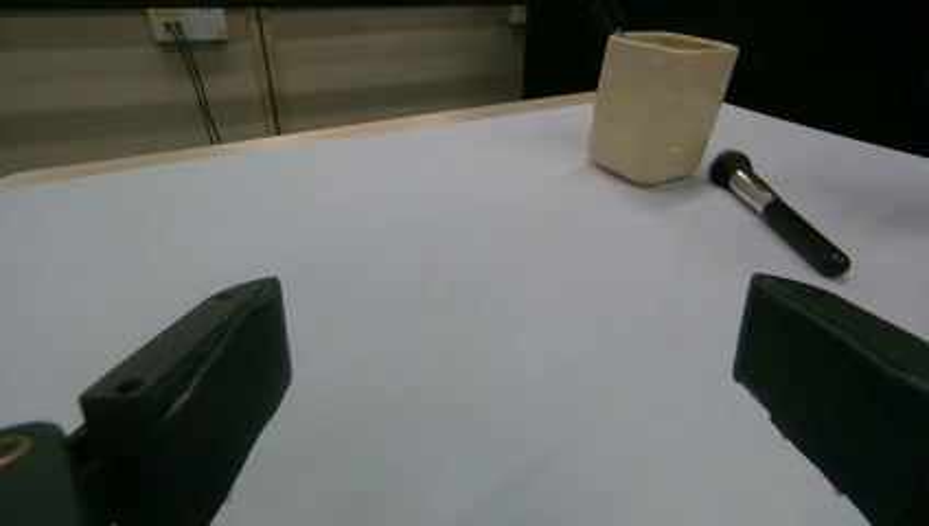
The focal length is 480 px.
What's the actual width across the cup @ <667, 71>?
Just about 9.8 cm.
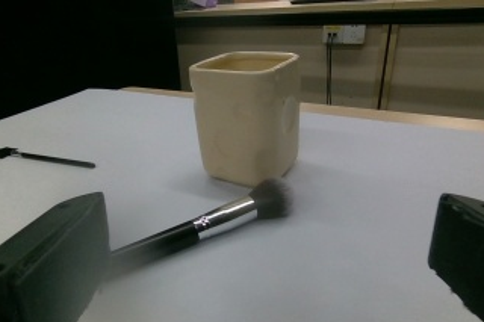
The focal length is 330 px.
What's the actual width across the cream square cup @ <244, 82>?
Just about 9.5 cm.
